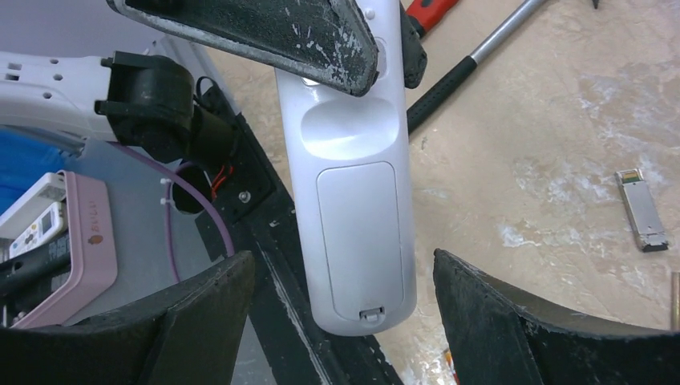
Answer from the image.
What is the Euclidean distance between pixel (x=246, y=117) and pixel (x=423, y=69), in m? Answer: ~0.350 m
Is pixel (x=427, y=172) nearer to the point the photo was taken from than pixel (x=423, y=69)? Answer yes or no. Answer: no
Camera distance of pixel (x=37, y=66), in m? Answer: ~0.293 m
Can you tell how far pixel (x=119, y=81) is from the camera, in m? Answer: ~0.313 m
